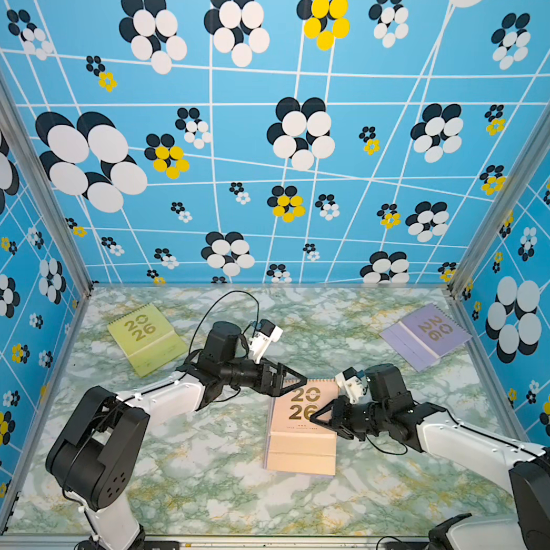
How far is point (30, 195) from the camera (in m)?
0.964
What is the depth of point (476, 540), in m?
0.590
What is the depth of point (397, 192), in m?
1.020
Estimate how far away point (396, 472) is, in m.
0.865
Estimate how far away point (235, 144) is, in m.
0.930
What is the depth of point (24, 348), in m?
0.954
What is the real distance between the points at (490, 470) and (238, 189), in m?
0.818
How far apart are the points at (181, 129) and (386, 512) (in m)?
0.960
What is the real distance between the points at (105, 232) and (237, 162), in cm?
43.7
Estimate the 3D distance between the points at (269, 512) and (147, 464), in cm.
29.4
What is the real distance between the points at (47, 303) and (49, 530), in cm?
57.6
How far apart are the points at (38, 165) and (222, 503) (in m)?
0.902
